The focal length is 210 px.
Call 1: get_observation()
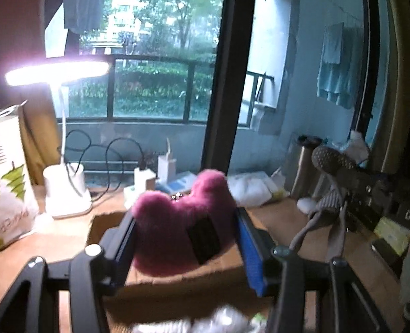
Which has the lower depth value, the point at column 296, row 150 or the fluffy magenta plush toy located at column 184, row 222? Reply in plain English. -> Closer: the fluffy magenta plush toy located at column 184, row 222
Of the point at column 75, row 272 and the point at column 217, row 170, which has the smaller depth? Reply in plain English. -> The point at column 75, row 272 is the nearer one.
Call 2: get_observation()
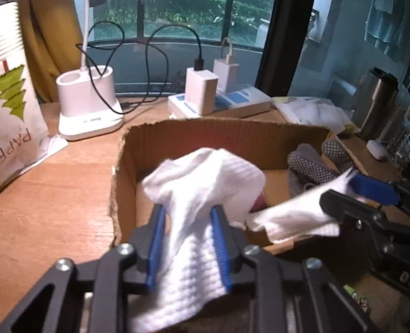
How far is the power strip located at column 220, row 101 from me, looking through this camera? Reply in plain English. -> Somewhere near 0.329 m.
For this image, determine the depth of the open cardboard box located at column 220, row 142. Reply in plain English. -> About 0.223 m from the camera.
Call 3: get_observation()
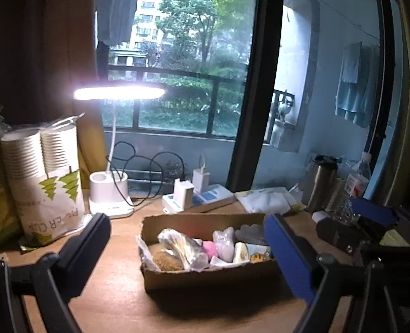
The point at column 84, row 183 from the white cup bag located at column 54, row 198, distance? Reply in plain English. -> Just about 0.215 m.
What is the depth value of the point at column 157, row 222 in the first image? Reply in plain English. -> Around 0.100 m.
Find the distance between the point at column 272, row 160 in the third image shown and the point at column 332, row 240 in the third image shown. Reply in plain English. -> Roughly 2.178 m in a straight line.
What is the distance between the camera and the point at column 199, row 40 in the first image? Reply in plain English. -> It's roughly 0.507 m from the lens.
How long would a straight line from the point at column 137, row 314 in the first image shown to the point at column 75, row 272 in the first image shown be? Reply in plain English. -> 0.226 m or so.
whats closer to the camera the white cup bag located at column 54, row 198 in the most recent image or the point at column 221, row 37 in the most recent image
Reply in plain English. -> The white cup bag located at column 54, row 198 in the most recent image, it seems.
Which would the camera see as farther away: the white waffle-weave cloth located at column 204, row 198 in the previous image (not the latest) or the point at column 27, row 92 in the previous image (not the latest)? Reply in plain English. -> The point at column 27, row 92 in the previous image (not the latest) sits farther back.
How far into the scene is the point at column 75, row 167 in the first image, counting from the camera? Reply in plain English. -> Its depth is about 0.373 m.
